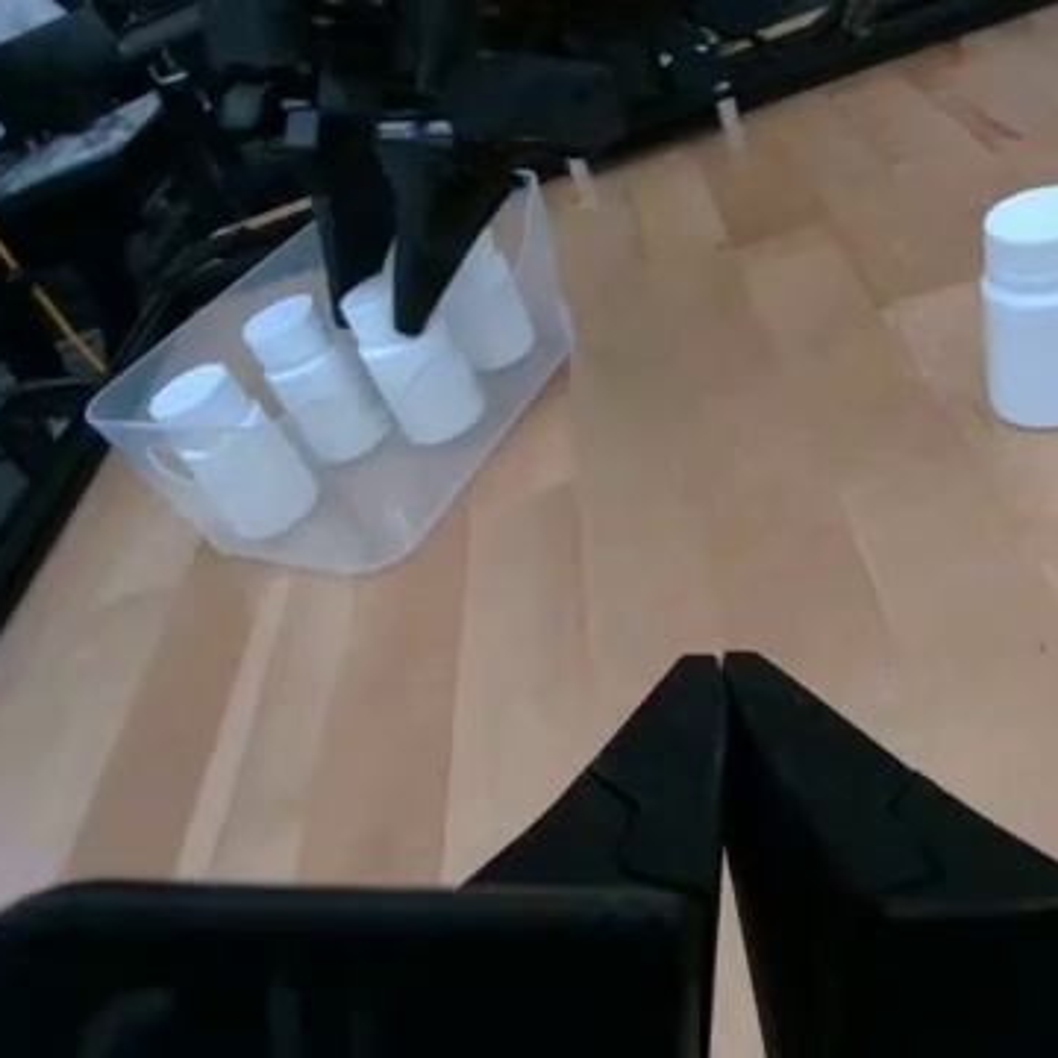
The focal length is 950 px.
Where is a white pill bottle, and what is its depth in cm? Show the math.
Pixel: (1047, 289)
Endpoints: (1049, 186), (1049, 427)
Span in the image = 427 - 186 = 241 px
True span ≈ 7.7 cm
Depth = focal length * true span / span in the image = 950 * 7.7 / 241 = 30.4 cm
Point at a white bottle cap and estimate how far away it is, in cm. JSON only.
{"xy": [1047, 224], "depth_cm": 28.7}
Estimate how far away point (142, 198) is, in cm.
207.2
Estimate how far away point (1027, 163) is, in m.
0.47
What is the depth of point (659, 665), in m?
0.30
